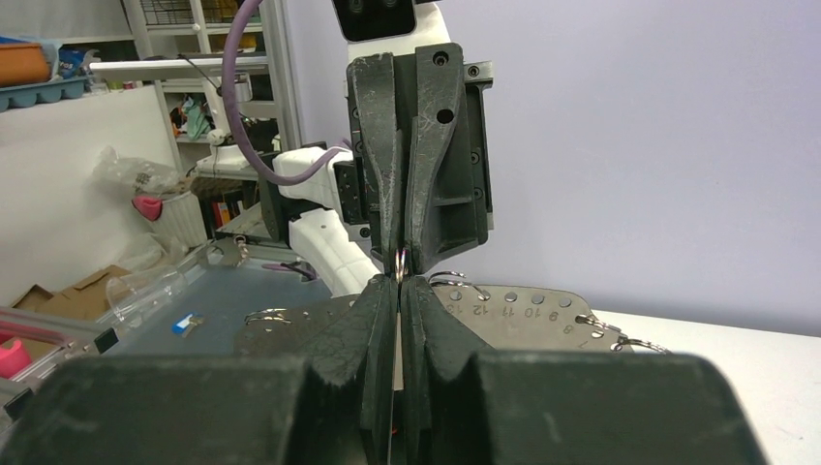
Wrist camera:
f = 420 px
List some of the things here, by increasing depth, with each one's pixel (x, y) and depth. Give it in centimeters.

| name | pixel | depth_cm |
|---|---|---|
| blue plastic tray | [28, 95] | 193.9 |
| cardboard box | [86, 299] | 205.4 |
| clear plastic bag | [139, 174] | 235.9 |
| pink plastic object | [150, 207] | 240.4 |
| clear plastic bag | [144, 252] | 247.5 |

